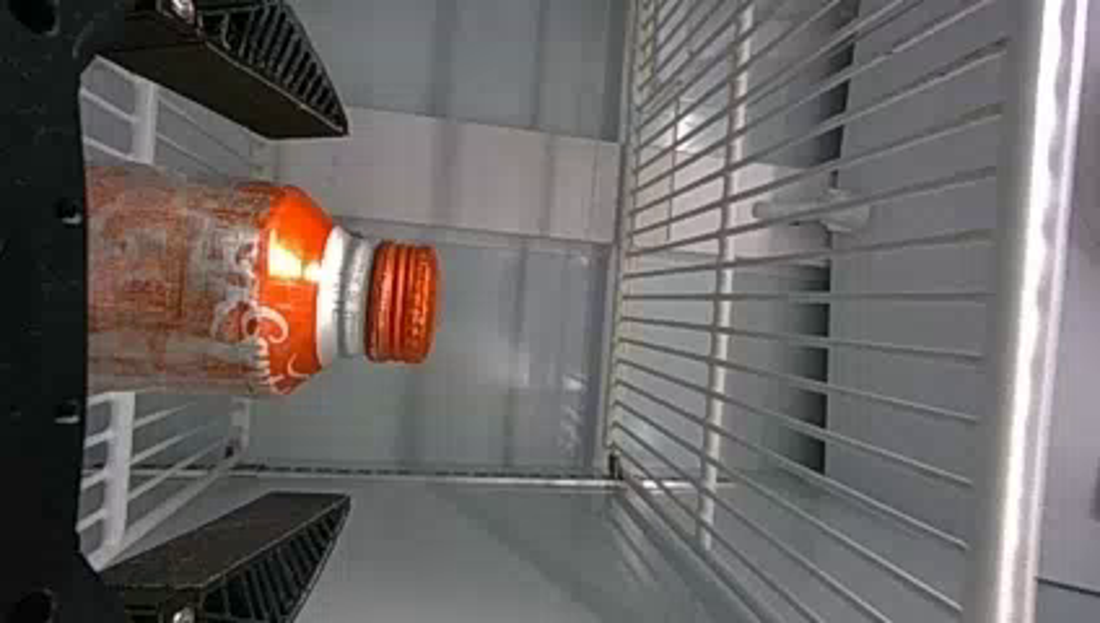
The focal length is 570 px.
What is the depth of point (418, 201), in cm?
43.8
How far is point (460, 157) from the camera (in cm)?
44.3
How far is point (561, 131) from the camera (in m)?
0.479
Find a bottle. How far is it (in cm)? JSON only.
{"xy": [242, 294], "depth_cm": 14.3}
